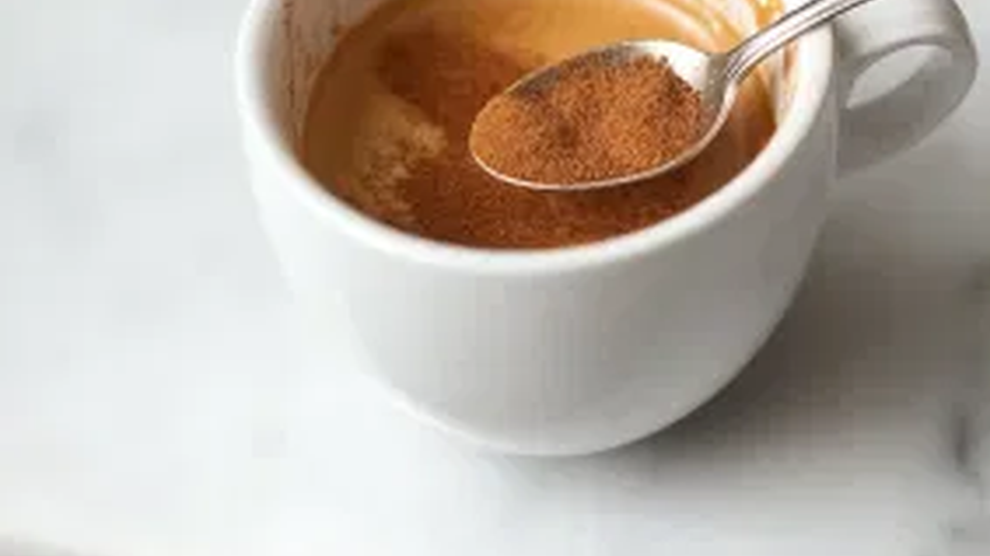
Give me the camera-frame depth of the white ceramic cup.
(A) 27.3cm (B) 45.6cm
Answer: (B) 45.6cm
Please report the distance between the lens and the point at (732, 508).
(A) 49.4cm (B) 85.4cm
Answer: (A) 49.4cm
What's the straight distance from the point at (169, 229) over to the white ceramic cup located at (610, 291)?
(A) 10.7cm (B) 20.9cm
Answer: (A) 10.7cm
